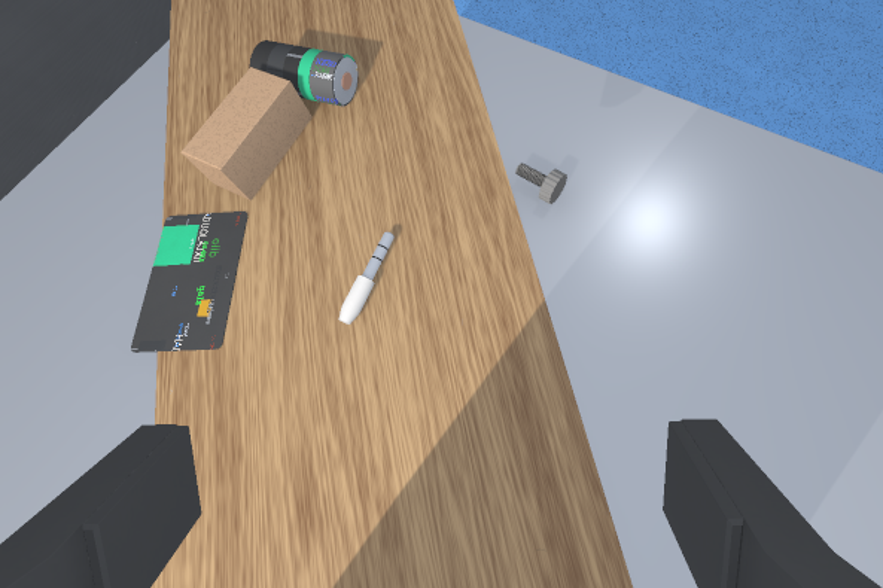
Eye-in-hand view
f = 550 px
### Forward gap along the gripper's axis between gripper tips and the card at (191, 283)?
22.1 cm

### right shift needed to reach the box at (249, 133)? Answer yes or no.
No

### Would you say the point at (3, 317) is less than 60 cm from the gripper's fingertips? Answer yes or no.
Yes

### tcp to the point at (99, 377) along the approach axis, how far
19.2 cm

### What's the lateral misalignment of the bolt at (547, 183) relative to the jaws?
4.5 cm right

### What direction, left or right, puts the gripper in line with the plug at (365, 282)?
Left

